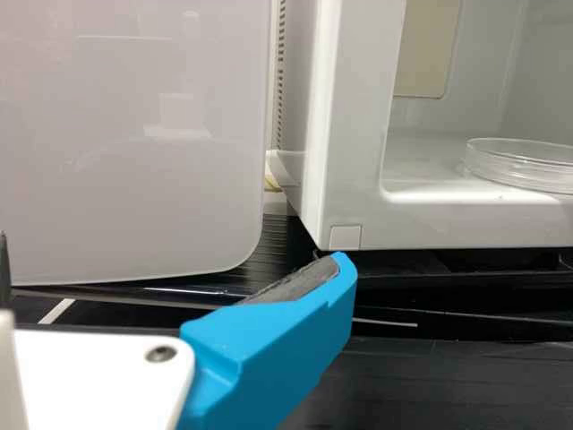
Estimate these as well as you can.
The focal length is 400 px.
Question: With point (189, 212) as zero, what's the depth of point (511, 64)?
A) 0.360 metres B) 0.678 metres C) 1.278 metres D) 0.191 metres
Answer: D

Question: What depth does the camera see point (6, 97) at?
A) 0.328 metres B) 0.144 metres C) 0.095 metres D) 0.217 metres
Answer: D

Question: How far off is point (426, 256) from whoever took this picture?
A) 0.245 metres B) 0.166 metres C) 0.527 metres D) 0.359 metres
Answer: A

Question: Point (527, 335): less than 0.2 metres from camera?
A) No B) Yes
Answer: A

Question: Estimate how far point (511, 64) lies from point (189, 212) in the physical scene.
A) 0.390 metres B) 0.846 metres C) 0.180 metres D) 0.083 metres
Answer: A

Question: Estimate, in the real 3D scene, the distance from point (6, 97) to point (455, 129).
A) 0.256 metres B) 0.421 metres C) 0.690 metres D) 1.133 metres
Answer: B

